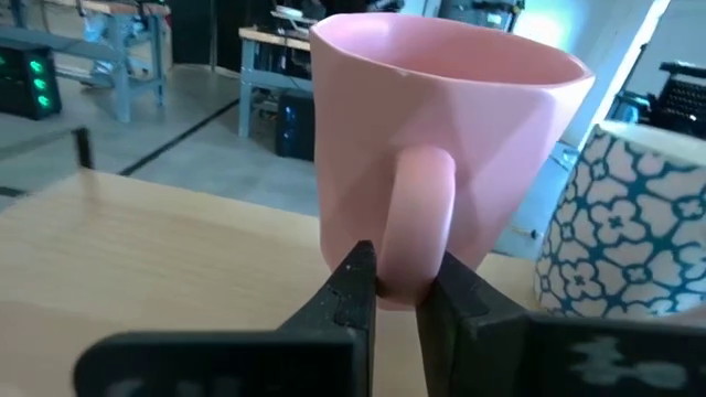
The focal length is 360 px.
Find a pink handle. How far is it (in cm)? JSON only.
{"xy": [415, 237], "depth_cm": 8.2}
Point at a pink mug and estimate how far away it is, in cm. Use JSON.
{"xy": [449, 97], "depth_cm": 8.6}
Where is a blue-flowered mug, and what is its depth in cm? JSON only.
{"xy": [621, 264], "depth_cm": 16.6}
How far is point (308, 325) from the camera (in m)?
0.06
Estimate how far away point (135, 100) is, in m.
3.04
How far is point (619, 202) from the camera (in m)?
0.16
